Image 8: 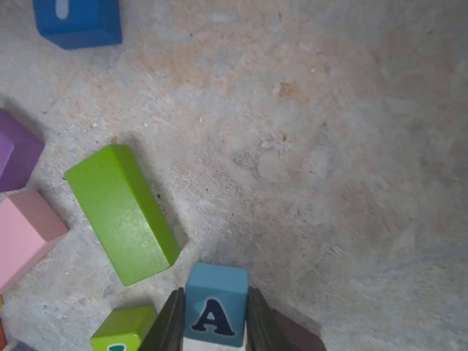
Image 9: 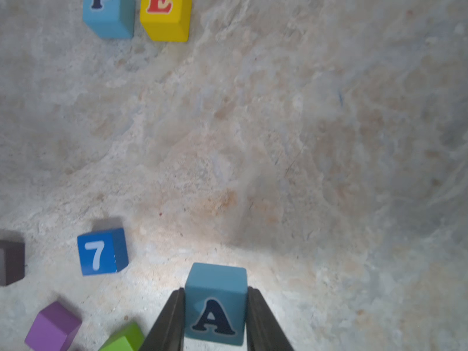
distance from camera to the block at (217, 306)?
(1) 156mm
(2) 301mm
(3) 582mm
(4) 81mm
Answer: (4) 81mm
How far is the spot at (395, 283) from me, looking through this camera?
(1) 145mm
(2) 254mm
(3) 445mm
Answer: (1) 145mm
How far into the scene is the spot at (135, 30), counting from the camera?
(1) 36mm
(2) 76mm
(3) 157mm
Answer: (3) 157mm
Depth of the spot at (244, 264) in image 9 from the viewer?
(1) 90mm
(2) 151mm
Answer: (2) 151mm
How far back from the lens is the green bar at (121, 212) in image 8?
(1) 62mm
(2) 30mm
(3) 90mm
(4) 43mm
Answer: (3) 90mm
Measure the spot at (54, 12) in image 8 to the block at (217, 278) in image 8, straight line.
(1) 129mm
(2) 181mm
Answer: (1) 129mm
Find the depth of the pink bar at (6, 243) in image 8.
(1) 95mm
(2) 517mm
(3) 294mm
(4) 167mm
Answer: (1) 95mm
